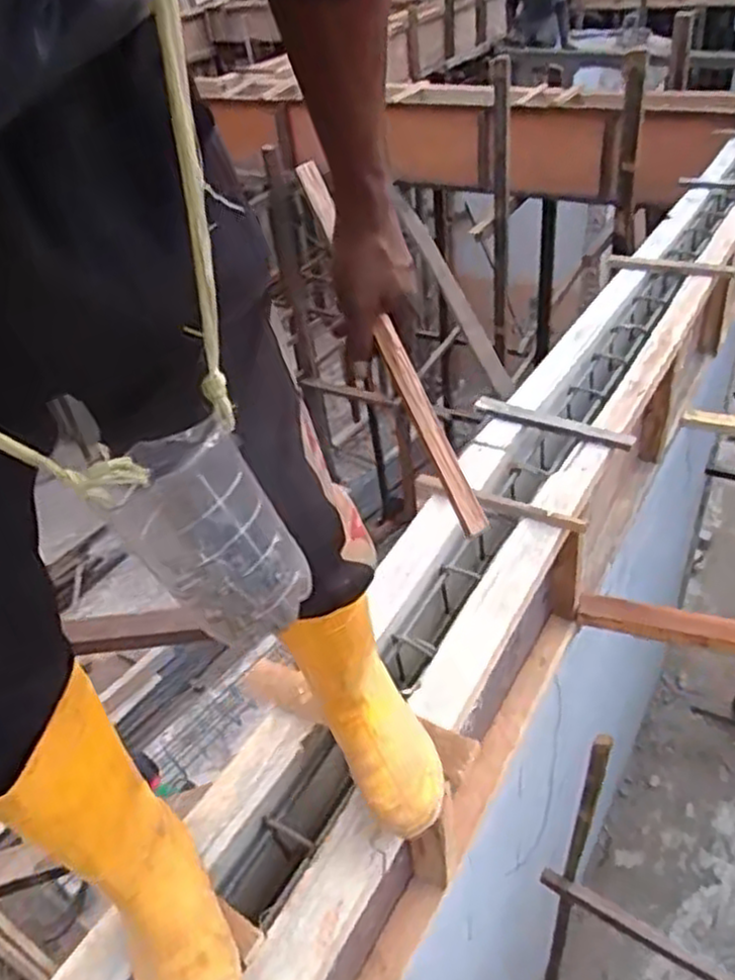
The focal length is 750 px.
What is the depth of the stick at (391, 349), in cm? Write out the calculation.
Edges: (302, 166), (481, 532)
True size ≈ 32.2 cm
Size in the image = √((481 - 302)² + (532 - 166)²) = 407 px
Distance from the camera = focal length × true size / size in the image = 750 × 32.2 / 407 = 59.3 cm
